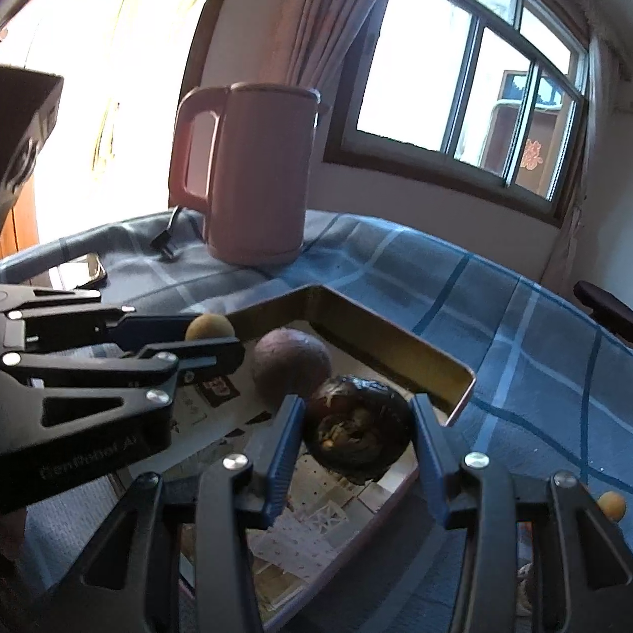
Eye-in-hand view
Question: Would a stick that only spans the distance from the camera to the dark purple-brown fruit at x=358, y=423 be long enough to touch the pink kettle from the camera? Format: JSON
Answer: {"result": "no"}

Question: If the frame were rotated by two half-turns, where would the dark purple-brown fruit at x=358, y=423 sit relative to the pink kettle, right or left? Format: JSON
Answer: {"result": "right"}

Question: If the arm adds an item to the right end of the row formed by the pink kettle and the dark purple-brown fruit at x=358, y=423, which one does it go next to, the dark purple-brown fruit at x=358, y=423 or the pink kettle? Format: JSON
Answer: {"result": "the dark purple-brown fruit"}

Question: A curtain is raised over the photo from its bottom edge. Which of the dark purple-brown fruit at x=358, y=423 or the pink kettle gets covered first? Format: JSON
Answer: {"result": "the dark purple-brown fruit"}

